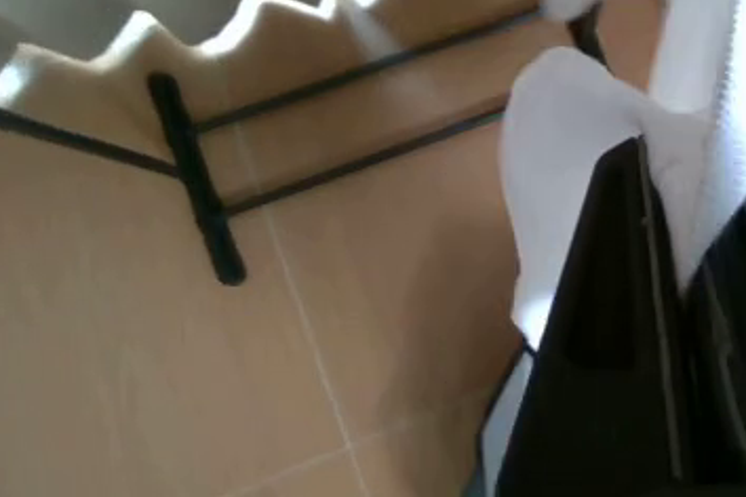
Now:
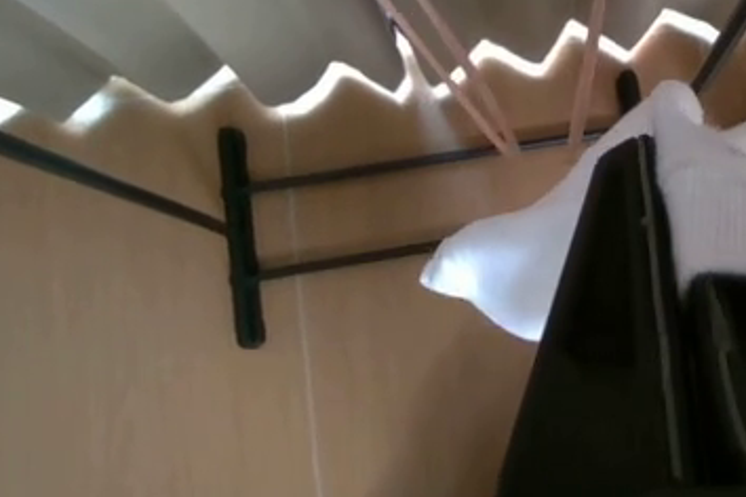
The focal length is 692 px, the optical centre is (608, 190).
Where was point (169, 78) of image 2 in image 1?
[82, 35]
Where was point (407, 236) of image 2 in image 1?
[365, 147]
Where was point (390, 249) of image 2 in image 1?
[351, 163]
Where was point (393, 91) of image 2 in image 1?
[316, 7]
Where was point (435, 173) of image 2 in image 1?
[377, 82]
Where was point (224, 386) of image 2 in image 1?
[217, 326]
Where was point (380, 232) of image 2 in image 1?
[336, 150]
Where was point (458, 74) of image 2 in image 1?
out of view
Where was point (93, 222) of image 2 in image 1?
[42, 194]
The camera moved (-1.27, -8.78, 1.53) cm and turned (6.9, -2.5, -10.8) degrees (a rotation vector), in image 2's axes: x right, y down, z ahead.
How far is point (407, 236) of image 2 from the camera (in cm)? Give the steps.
Same point in image 1: (365, 147)
Lens distortion: small
Corrected for the turn = (365, 147) rotated by (-6.9, 2.5, 10.8) degrees = (404, 189)
Disparity in y = 189 − 236 = -47 px
Pixels from centre = 189 − 190 = -1 px
Depth = (focal length × move down − pixels from centre × move ahead) / disparity = (692 × (-8.78) − (-1) × 1.53) / (-47) = (-6075.76 − (-1.53)) / (-47) = -6074.23 / (-47) = 129.2 cm
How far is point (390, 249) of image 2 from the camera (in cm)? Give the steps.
Same point in image 1: (351, 163)
Lens distortion: small
Corrected for the turn = (351, 163) rotated by (-6.9, 2.5, 10.8) degrees = (387, 202)
Disparity in y = 202 − 249 = -47 px
Pixels from centre = 202 − 190 = 12 px
Depth = (focal length × move down − pixels from centre × move ahead) / disparity = (692 × (-8.78) − 12 × 1.53) / (-47) = (-6075.76 − 18.36) / (-47) = -6094.12 / (-47) = 129.7 cm
